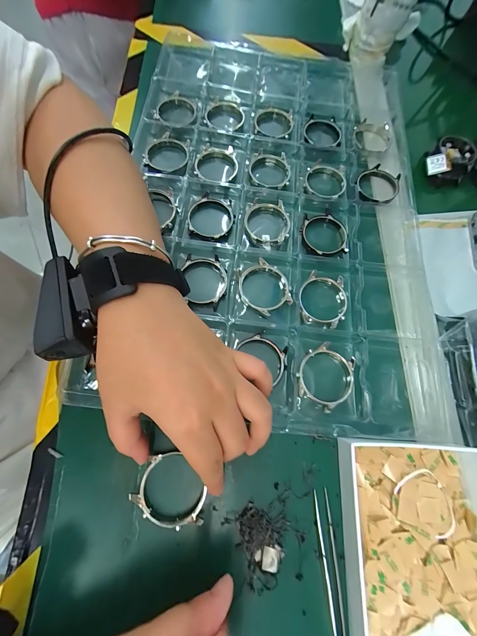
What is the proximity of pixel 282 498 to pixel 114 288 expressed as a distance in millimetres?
193

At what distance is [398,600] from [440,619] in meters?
0.030

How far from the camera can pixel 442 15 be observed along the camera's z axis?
42.9 cm

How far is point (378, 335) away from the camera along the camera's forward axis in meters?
0.221

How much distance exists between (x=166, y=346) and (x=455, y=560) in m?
0.251

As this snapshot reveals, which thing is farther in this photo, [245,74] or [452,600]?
[245,74]

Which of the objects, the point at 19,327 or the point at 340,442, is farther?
the point at 19,327

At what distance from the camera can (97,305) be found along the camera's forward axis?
15.0 centimetres

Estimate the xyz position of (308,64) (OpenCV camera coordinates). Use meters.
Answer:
(0.093, -0.338, 0.329)

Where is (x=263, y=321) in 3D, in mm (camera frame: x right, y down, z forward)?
(22, 4, 222)

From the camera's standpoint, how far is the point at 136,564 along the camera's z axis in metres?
0.172

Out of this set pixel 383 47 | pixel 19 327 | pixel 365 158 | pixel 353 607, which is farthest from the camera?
pixel 383 47

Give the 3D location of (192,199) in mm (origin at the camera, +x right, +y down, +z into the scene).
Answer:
(-49, -126, 263)

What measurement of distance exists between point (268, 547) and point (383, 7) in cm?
57.7

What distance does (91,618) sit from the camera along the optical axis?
0.527 ft

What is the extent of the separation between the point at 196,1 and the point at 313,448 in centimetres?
64.9

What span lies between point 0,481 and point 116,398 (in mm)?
228

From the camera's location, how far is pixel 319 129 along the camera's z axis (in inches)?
12.12

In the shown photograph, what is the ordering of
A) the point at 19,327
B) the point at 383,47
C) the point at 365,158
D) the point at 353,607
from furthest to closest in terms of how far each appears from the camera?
the point at 383,47 → the point at 365,158 → the point at 19,327 → the point at 353,607

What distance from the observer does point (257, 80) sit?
0.306 m

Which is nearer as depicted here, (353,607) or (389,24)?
(353,607)

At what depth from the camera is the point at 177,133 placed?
279 mm

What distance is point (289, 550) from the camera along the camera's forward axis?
7.00 inches
